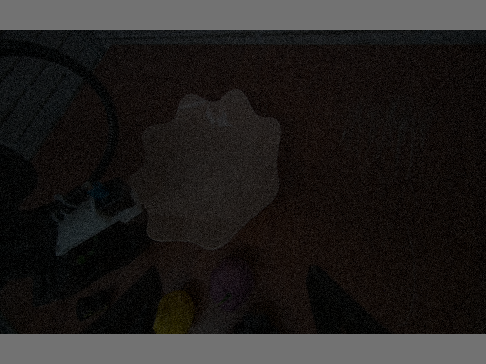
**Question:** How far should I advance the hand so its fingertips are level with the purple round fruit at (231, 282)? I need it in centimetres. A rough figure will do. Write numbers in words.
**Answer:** Seven centimetres

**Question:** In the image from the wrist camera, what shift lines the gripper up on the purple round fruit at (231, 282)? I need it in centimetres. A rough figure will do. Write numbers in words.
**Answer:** Left zero centimetres / down twelve centimetres

